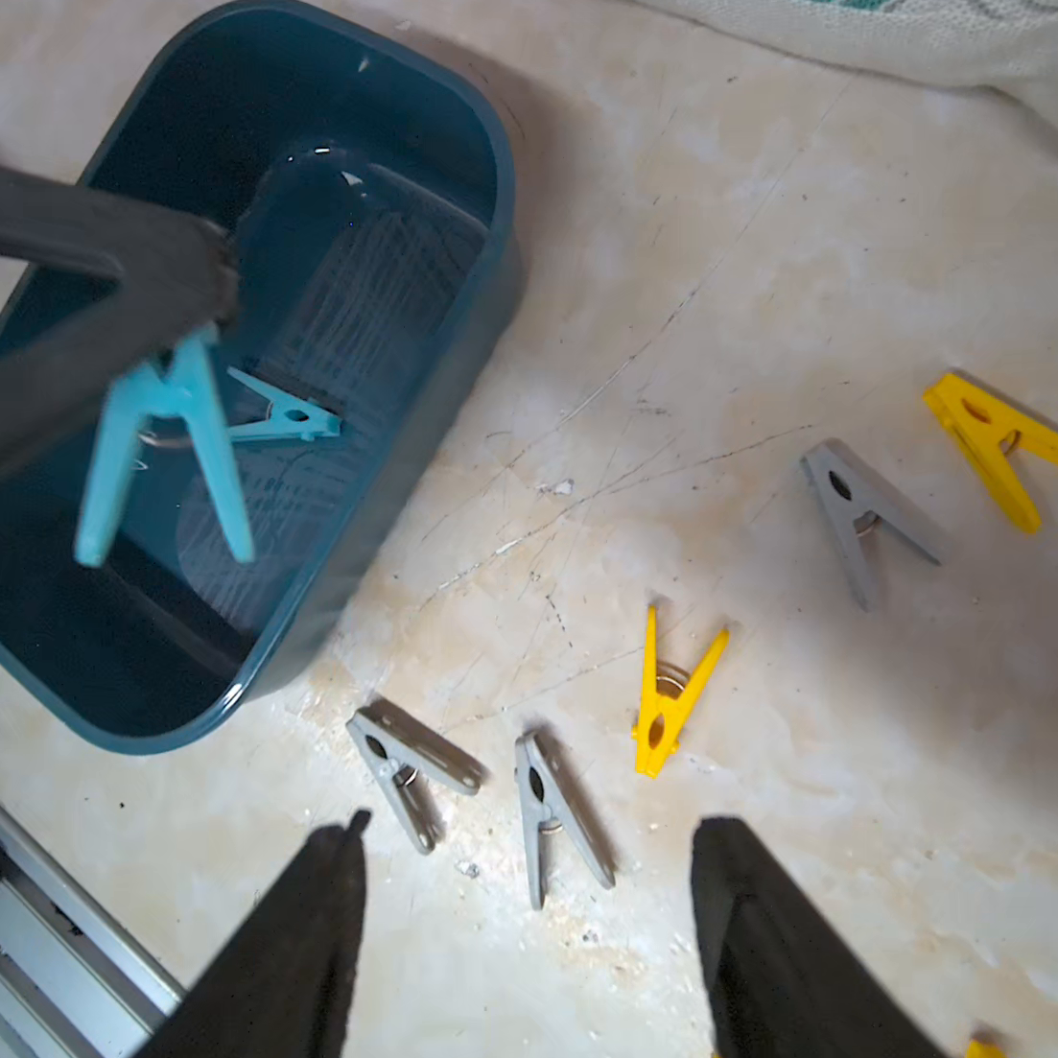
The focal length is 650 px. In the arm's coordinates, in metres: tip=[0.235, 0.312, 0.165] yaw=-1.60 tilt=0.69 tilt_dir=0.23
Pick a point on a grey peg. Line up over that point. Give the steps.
Grey peg: pixel (862, 502)
Going straight down, the gripper lands at: (617, 742)
Offset right in the picture ≈ 0.088 m
Offset up in the picture ≈ 0.080 m
Picture right, in the arm's axes = (cos(yaw), sin(yaw)) = (cos(-1.60), sin(-1.60)) = (-0.029, -1.000)
Picture up, in the arm's axes = (-sin(yaw), cos(yaw)) = (1.000, -0.029)
Move = offset right · picture right + offset up · picture up = 0.088 · (-0.029, -1.000) + 0.080 · (1.000, -0.029) = (0.077, -0.090) m
Target = tip + move = (0.235, 0.312) + (0.077, -0.090) = (0.312, 0.222) m
Distance to move = √(0.077² + (-0.090)²) = 0.118 m
Lined up to begin with (within 0.02 m)? 0.118 ≥ 0.02, so no
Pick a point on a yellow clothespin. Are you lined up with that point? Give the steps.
Yellow clothespin: pixel (984, 422)
Going straight down, the gripper lands at: (617, 742)
Offset right in the picture ≈ 0.130 m
Offset up in the picture ≈ 0.105 m
Picture right, in the arm's axes = (cos(yaw), sin(yaw)) = (cos(-1.60), sin(-1.60)) = (-0.029, -1.000)
Picture up, in the arm's axes = (-sin(yaw), cos(yaw)) = (1.000, -0.029)
Move = offset right · picture right + offset up · picture up = 0.130 · (-0.029, -1.000) + 0.105 · (1.000, -0.029) = (0.101, -0.133) m
Target = tip + move = (0.235, 0.312) + (0.101, -0.133) = (0.336, 0.179) m
Distance to move = √(0.101² + (-0.133)²) = 0.167 m
Lined up (within 0.02 m)? 0.167 ≥ 0.02, so no
